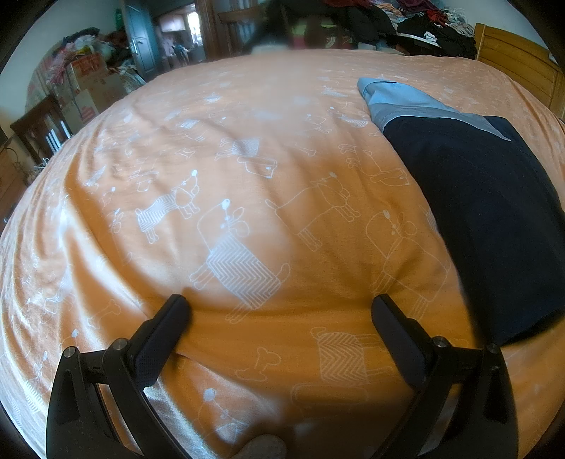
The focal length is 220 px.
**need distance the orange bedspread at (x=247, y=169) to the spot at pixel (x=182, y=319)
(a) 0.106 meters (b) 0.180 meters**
(a) 0.106 meters

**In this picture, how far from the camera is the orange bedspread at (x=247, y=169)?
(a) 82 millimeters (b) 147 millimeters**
(b) 147 millimeters

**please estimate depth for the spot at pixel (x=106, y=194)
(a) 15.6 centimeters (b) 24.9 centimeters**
(a) 15.6 centimeters

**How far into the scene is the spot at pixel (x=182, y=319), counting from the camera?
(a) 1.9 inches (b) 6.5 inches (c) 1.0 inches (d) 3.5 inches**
(d) 3.5 inches

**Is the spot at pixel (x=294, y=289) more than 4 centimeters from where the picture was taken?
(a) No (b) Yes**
(b) Yes

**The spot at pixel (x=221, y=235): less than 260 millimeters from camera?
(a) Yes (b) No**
(a) Yes

